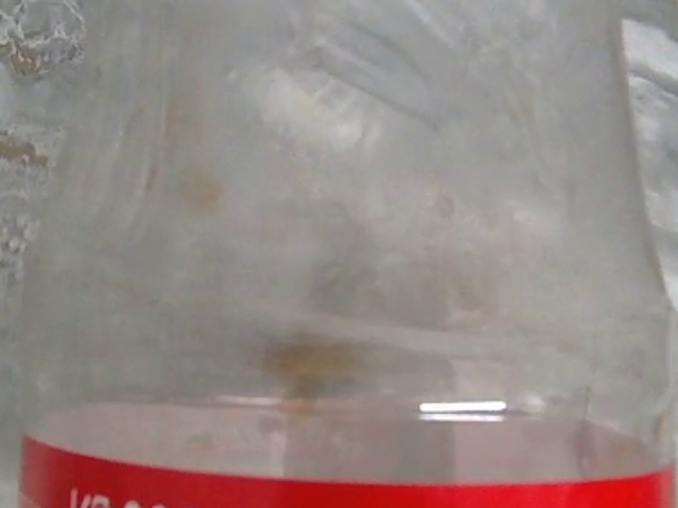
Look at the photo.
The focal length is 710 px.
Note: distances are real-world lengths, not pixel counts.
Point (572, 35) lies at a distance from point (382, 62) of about 1.8 in.
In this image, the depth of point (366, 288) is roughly 6.1 in.
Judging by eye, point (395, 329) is 6.2 in from the camera.
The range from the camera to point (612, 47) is 6.9 in.
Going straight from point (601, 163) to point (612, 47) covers 1.1 in.
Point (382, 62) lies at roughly 6.5 in from the camera.
